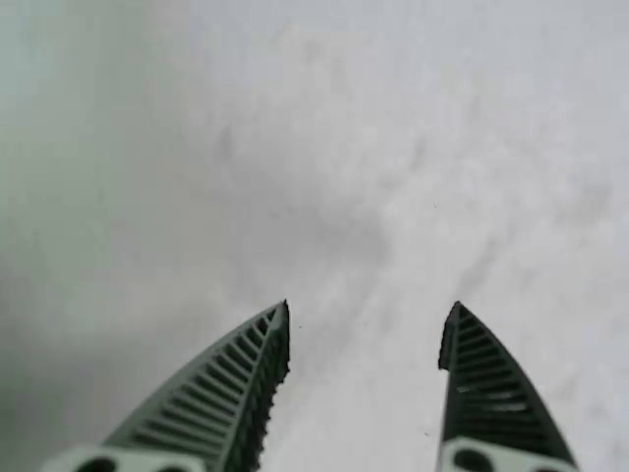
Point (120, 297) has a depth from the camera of 15.7 cm.
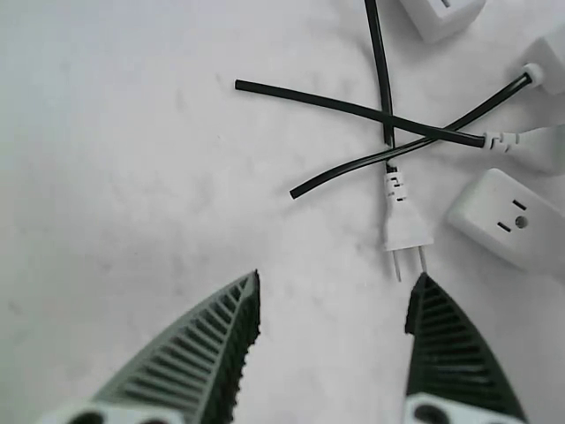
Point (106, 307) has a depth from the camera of 21.6 cm.
